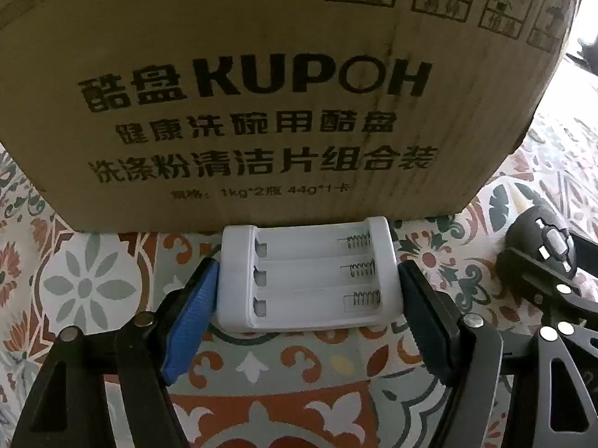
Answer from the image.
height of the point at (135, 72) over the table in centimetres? 9.4 cm
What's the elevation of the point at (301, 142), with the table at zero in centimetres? 6.3 cm
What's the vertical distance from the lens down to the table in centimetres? 12.5 cm
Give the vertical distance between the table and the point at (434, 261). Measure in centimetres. 0.0 cm
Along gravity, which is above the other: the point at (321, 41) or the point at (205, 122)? the point at (321, 41)
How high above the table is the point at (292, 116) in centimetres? 7.3 cm
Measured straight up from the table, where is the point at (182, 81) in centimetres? 8.8 cm
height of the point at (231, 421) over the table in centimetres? 0.0 cm
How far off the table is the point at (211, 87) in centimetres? 8.6 cm
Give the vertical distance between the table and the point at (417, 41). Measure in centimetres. 10.0 cm
